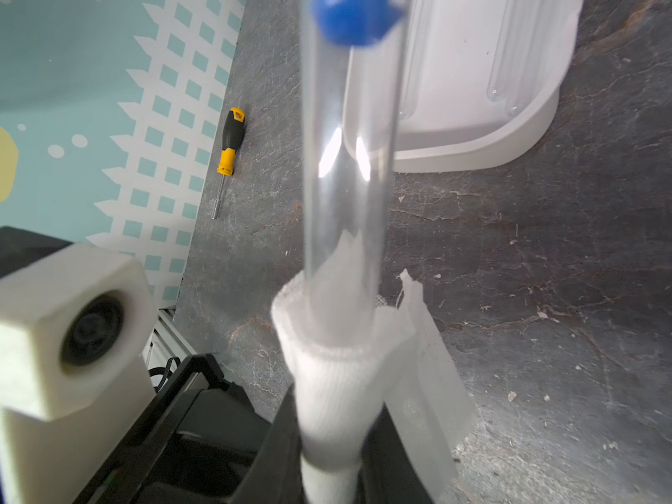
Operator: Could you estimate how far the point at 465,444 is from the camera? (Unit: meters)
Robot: 0.208m.
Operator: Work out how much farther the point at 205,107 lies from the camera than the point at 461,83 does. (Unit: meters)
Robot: 0.376m.
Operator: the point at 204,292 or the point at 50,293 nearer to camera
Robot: The point at 50,293.
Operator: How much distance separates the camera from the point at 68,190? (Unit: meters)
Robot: 0.478m.
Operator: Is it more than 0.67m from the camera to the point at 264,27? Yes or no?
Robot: No.
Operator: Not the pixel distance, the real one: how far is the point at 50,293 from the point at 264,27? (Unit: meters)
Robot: 0.586m.
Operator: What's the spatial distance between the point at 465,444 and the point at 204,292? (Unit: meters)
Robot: 0.441m.
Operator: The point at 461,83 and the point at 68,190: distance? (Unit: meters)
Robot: 0.626m.
